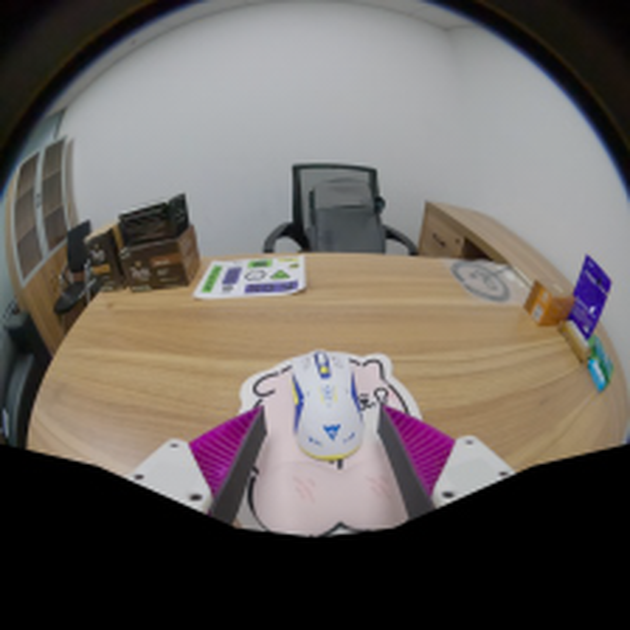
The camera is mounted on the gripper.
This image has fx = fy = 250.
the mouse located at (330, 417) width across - 5.6 cm
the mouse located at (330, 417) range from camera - 19.7 cm
